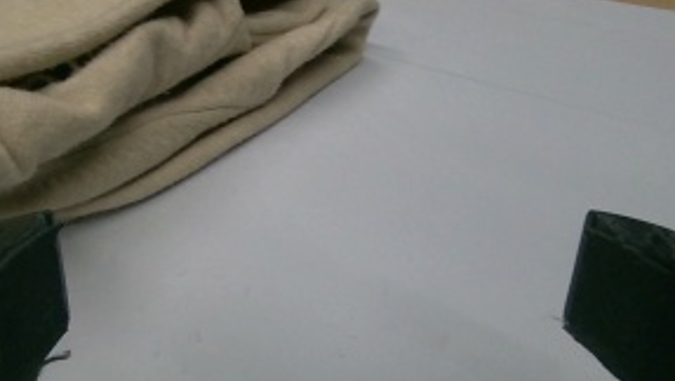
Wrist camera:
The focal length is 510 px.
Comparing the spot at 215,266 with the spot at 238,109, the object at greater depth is the spot at 238,109.
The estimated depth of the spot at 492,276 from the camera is 18 centimetres.
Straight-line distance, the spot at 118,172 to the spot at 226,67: 7 centimetres.
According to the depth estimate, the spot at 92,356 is 14 centimetres from the camera.
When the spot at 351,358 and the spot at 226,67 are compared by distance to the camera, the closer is the spot at 351,358.
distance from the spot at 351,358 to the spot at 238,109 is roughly 12 centimetres
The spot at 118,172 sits 18 centimetres from the camera.
